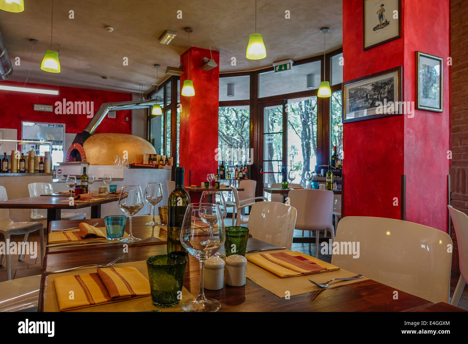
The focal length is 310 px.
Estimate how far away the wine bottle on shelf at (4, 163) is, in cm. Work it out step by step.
Endpoints: (5, 152), (5, 173)
Actual span ≈ 27.6 cm
Span in the image = 173 - 152 = 21 px
Distance = focal length · actual span / span in the image = 310 · 27.6 / 21 = 407.4 cm
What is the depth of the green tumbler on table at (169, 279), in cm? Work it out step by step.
Endpoints: (167, 253), (167, 307)
Actual span ≈ 11.8 cm
Span in the image = 307 - 253 = 54 px
Distance = focal length · actual span / span in the image = 310 · 11.8 / 54 = 67.7 cm
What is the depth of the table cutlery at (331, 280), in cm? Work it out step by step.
Endpoints: (310, 282), (363, 276)
Actual span ≈ 14.2 cm
Span in the image = √((363 - 310)² + (282 - 276)²) = 53 px
Distance = focal length · actual span / span in the image = 310 · 14.2 / 53 = 83.1 cm
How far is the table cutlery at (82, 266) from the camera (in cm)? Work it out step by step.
Endpoints: (45, 273), (120, 258)
Actual span ≈ 23.4 cm
Span in the image = √((120 - 45)² + (273 - 258)²) = 76 px
Distance = focal length · actual span / span in the image = 310 · 23.4 / 76 = 95.4 cm
